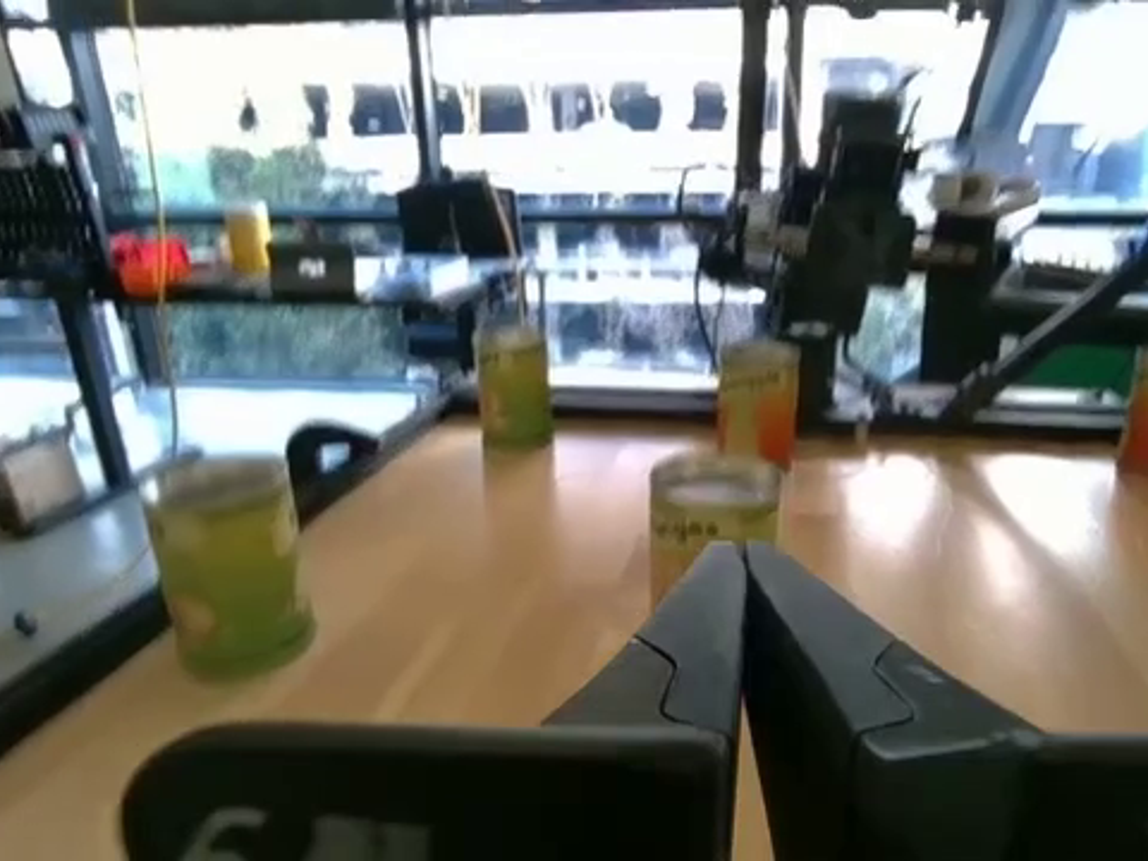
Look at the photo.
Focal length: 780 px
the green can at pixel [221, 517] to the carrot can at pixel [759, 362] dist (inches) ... 15
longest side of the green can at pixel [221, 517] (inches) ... 5
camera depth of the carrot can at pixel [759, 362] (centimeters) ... 62
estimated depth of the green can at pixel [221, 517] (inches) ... 15
